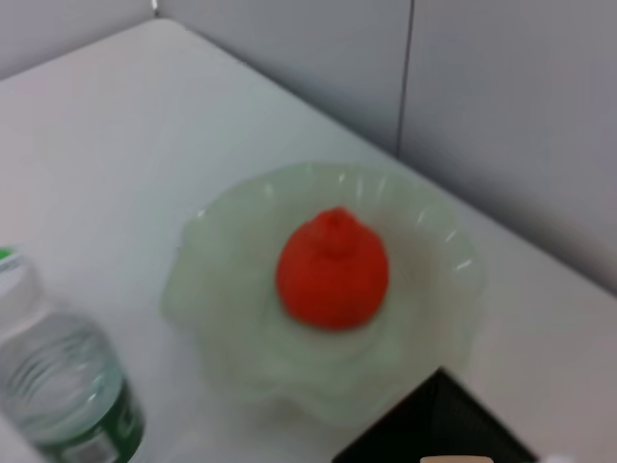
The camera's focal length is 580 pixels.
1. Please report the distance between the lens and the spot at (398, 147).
~22.7 inches.
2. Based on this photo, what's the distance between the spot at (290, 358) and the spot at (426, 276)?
~4.9 inches.
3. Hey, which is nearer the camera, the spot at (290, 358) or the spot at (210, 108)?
The spot at (290, 358).
